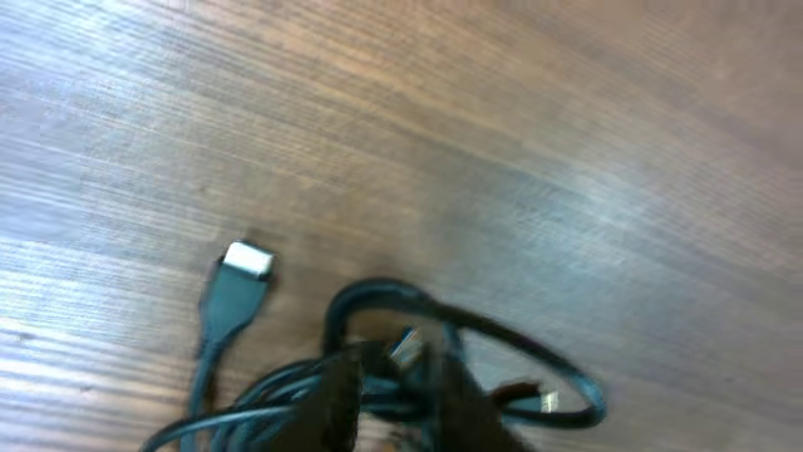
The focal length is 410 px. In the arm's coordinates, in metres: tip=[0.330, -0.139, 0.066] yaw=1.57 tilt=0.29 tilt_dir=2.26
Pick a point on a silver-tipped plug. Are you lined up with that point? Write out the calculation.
Silver-tipped plug: at (246, 264)
Where the gripper would land: (357, 259)
Offset right in the picture ~ -0.042 m
Offset up in the picture ~ 0.002 m
Picture right, in the arm's axes = (cos(yaw), sin(yaw)) = (cos(1.57), sin(1.57)) = (0.001, 1.000)
Picture up, in the arm's axes = (-sin(yaw), cos(yaw)) = (-1.000, 0.001)
Move = offset right * picture right + offset up * picture up = -0.042 * (0.001, 1.000) + 0.002 * (-1.000, 0.001) = (-0.002, -0.042) m
New position = tip + move = (0.330, -0.139) + (-0.002, -0.042) = (0.328, -0.181) m
Length of the move = sqrt((-0.002)**2 + (-0.042)**2) = 0.042 m
Lined up (within 0.02 m)? 0.042 >= 0.02, so no
